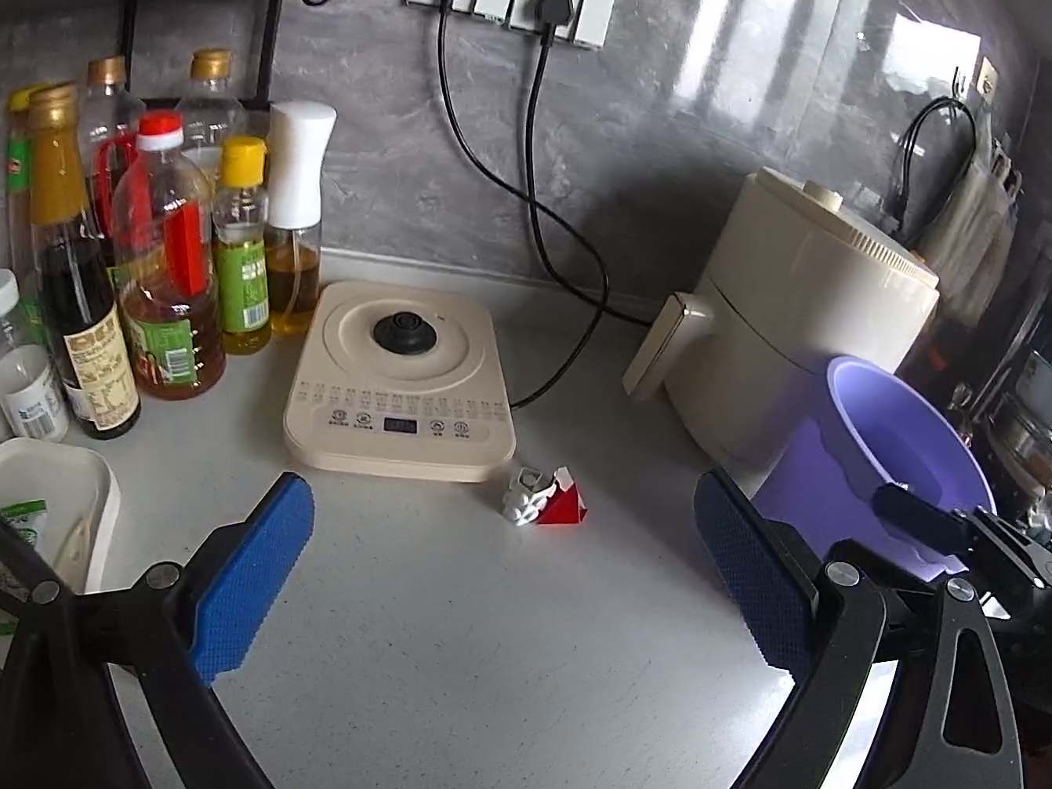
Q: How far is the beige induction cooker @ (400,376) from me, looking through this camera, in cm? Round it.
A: 38cm
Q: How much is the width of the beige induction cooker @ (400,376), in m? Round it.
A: 0.17m
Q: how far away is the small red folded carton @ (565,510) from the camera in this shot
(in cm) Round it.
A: 32cm
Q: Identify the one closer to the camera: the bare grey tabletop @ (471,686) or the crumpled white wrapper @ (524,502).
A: the bare grey tabletop
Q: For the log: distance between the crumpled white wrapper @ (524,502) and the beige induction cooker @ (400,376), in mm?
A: 144mm
